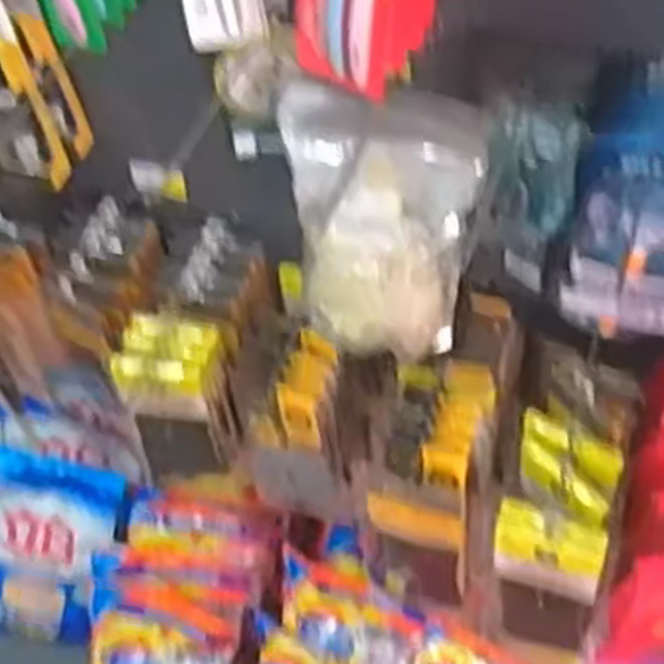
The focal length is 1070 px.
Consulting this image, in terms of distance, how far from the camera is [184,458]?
1.12m

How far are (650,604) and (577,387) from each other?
7.35 inches

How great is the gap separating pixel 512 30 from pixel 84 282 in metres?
0.52

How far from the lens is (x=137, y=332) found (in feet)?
3.41

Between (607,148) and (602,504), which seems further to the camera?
(602,504)

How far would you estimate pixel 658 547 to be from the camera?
877 mm

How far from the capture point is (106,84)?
1.03 meters

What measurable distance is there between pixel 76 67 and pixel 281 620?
69.1 cm

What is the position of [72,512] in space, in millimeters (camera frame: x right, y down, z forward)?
(-325, 224, 1356)

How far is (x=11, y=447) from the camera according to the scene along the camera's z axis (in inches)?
54.73

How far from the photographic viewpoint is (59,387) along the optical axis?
1352 mm

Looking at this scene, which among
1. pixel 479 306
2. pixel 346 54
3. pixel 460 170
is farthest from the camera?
pixel 479 306

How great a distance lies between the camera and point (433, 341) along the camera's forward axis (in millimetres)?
866

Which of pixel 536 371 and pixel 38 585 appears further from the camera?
pixel 38 585

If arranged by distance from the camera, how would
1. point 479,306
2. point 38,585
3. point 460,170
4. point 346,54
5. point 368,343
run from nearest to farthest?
point 346,54 < point 460,170 < point 368,343 < point 479,306 < point 38,585

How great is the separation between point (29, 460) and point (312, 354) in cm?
54.2

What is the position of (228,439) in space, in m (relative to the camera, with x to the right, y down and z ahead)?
(-0.105, 0.108, 1.097)

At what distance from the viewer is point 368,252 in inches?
32.00

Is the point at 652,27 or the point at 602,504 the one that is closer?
the point at 652,27

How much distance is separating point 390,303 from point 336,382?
20.4cm

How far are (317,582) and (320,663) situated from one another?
0.09 metres

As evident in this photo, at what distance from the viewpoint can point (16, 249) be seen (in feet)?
3.72

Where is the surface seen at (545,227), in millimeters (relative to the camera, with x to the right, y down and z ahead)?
(167, -82, 830)
